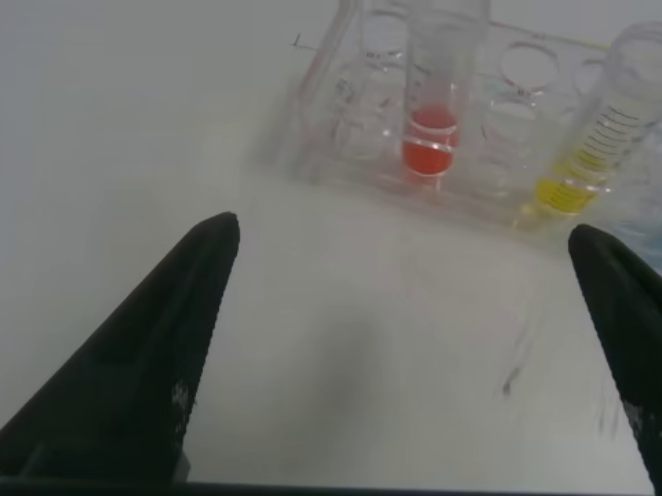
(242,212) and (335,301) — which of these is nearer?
(335,301)

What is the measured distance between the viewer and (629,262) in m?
0.093

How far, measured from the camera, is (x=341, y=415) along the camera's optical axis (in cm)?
22.4

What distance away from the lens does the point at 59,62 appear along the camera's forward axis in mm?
332

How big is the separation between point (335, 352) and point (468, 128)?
134mm

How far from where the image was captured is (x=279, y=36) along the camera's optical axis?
0.325m

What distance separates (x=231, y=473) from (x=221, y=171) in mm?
171

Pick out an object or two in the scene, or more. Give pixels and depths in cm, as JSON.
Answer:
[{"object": "red tube", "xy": [436, 97], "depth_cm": 21.6}, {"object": "yellow tube", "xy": [610, 130], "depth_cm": 16.6}]

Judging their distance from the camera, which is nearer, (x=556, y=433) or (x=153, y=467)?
(x=153, y=467)

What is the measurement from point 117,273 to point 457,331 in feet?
0.634

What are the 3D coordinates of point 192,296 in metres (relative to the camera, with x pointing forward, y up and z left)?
(0.093, -0.010, 0.028)

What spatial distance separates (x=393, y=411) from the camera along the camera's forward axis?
8.75 inches

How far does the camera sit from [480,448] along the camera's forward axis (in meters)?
0.212

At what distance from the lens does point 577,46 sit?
299 millimetres

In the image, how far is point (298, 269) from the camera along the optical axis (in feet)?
0.838

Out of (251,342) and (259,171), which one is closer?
(251,342)

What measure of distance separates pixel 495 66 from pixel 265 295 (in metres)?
0.217

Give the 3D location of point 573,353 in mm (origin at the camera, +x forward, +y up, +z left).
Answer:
(224, -55, -127)
